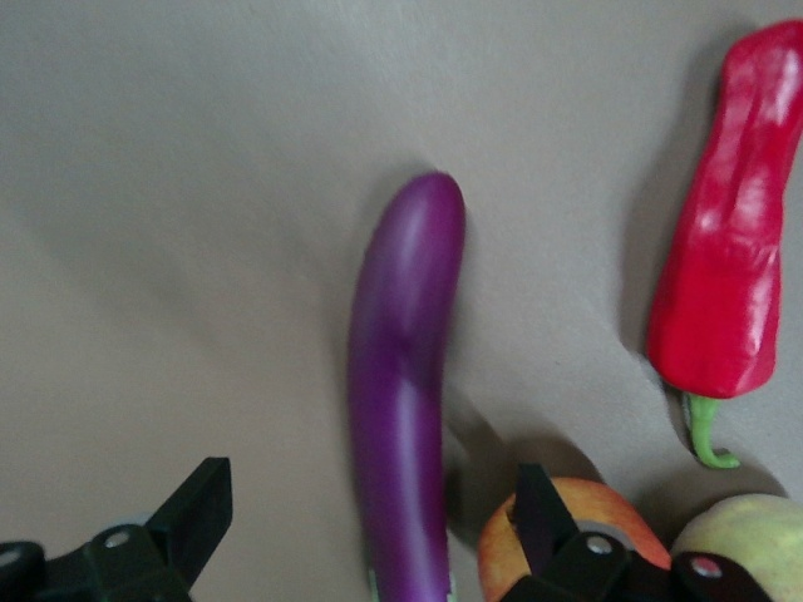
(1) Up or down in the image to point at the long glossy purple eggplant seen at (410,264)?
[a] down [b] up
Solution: [b] up
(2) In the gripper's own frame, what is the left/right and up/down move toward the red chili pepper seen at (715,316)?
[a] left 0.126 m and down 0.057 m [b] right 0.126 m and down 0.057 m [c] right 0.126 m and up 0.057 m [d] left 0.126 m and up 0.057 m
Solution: [c] right 0.126 m and up 0.057 m
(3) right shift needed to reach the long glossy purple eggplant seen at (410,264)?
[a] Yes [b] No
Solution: [a] Yes
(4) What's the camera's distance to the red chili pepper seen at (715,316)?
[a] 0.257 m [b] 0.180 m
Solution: [b] 0.180 m
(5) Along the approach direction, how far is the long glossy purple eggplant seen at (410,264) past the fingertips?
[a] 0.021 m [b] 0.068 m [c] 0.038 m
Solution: [a] 0.021 m
